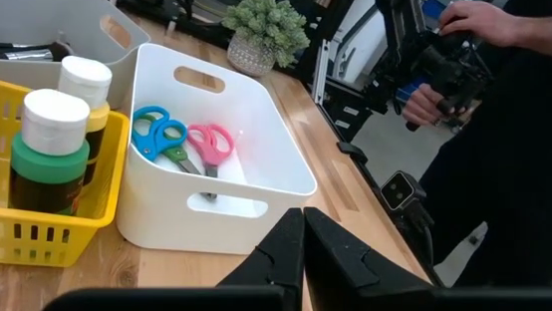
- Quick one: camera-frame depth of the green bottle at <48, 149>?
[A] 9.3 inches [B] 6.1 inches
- B
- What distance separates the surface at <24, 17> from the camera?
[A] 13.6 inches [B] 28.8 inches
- A
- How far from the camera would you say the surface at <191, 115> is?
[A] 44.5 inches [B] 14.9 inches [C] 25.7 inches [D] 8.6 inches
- B
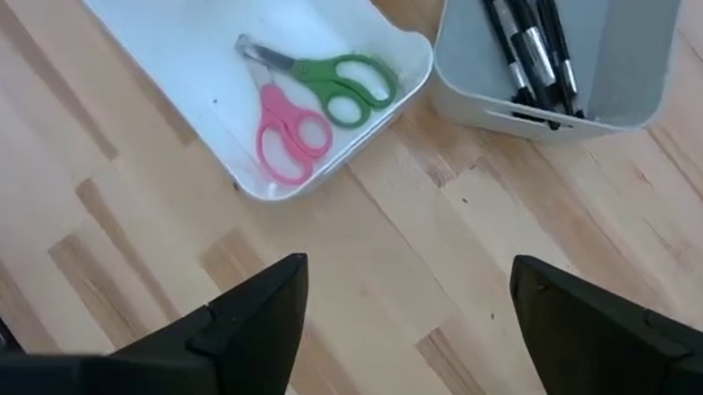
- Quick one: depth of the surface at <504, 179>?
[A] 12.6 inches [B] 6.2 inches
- A
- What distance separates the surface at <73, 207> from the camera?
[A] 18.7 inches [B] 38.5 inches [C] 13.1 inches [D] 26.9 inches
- C
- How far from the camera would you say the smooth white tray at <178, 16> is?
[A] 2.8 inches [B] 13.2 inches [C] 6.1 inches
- B
